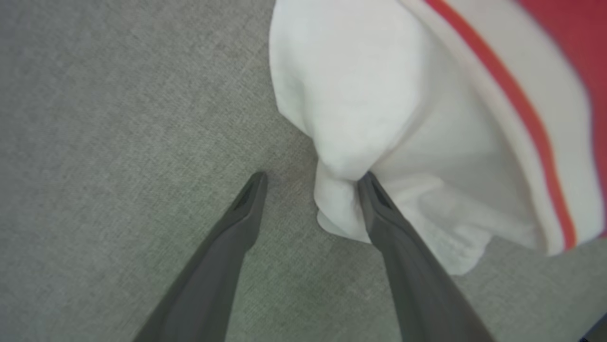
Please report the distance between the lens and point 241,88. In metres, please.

Point 241,88 lies at roughly 0.088 metres from the camera.

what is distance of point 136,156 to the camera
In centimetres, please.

From the lens, point 136,156 is about 9.3 centimetres away.

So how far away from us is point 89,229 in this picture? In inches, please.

In this image, the depth of point 89,229 is roughly 3.8 inches.

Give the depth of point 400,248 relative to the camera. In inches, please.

Measured from the camera, point 400,248 is 2.7 inches away.

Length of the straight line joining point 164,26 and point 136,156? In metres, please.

From point 164,26 to point 136,156 it is 0.052 metres.

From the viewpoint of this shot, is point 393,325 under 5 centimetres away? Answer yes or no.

No

